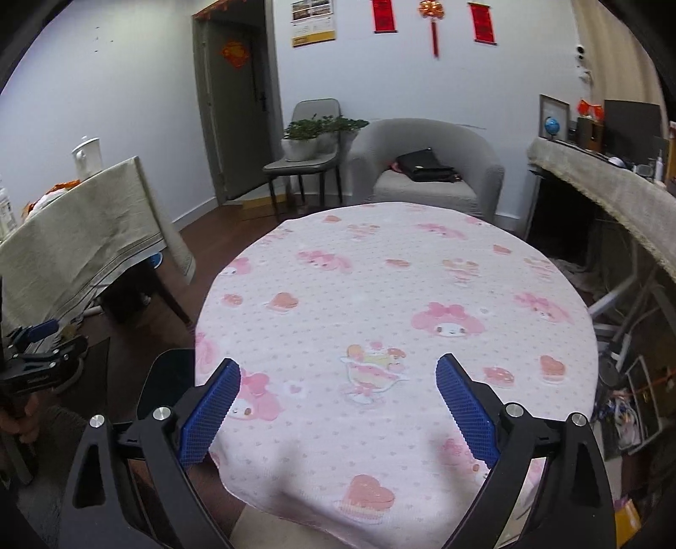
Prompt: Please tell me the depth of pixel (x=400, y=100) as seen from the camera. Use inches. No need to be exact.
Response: ~51 in

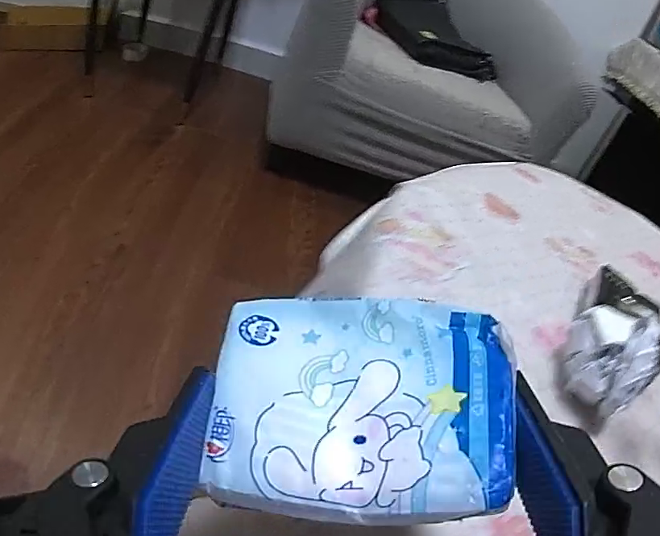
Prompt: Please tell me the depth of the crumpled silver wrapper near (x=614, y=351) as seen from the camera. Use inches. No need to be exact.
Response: ~7 in

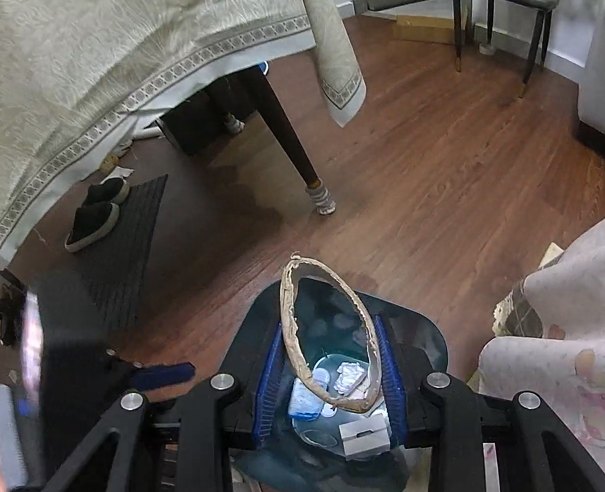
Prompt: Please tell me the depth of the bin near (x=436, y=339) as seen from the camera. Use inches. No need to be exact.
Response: ~11 in

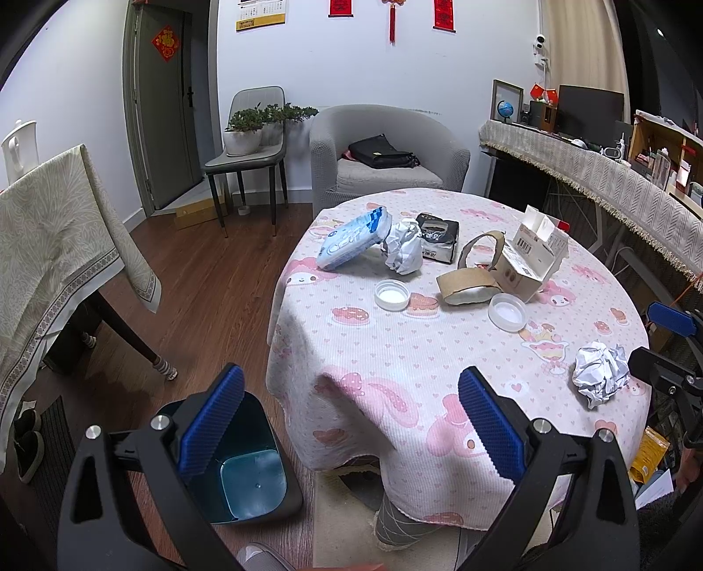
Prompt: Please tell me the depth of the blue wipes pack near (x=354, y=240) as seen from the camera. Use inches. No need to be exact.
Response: ~9 in

